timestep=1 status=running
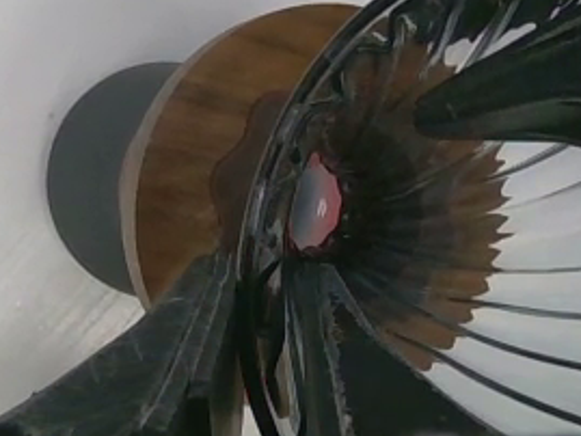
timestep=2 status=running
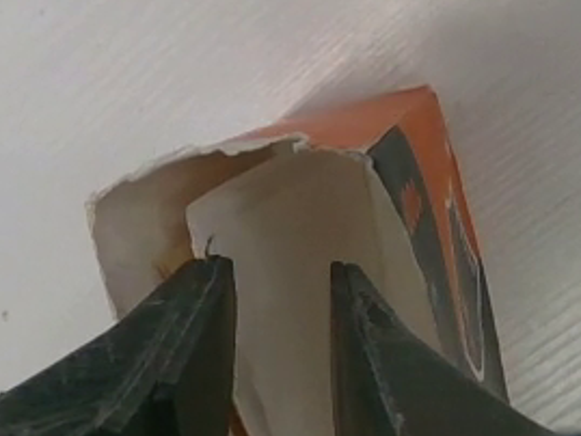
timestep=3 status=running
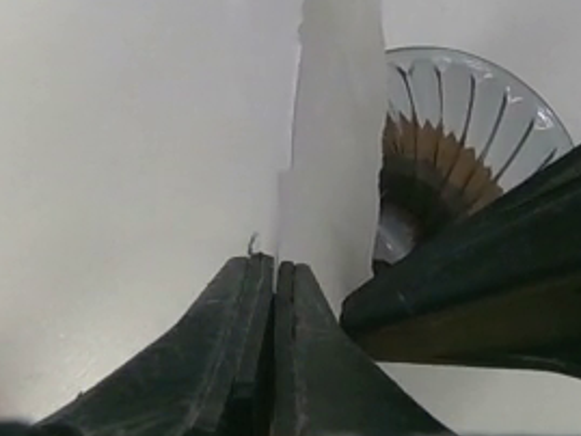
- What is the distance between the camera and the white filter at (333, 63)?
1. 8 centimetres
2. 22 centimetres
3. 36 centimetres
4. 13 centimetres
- 4. 13 centimetres
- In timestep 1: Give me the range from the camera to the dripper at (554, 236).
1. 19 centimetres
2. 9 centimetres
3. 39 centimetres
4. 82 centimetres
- 1. 19 centimetres
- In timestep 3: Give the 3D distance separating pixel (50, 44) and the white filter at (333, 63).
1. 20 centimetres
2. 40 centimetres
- 2. 40 centimetres
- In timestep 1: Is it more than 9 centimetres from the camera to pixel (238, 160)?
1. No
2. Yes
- 2. Yes
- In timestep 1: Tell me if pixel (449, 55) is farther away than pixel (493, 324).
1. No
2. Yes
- 1. No
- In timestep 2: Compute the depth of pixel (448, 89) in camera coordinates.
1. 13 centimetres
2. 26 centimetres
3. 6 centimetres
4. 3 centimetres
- 2. 26 centimetres
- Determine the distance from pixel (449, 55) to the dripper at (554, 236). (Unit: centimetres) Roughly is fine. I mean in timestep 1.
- 5 centimetres
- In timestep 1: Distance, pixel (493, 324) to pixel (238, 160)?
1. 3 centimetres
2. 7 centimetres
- 2. 7 centimetres
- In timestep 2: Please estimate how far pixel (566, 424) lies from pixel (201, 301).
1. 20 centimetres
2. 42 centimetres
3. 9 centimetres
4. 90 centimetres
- 1. 20 centimetres
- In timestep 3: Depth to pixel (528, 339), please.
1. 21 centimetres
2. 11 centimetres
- 2. 11 centimetres
